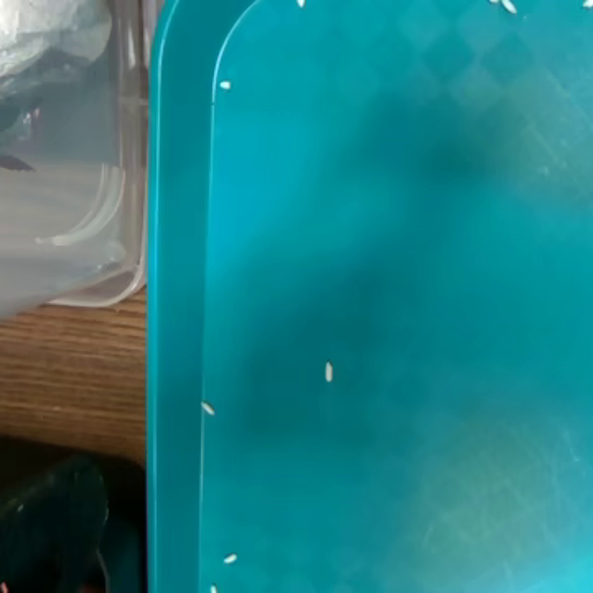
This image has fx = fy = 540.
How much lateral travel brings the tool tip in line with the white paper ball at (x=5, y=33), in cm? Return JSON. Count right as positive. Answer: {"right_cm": -9.1}
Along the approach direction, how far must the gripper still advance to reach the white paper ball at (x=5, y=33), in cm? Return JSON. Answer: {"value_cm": 8.3}
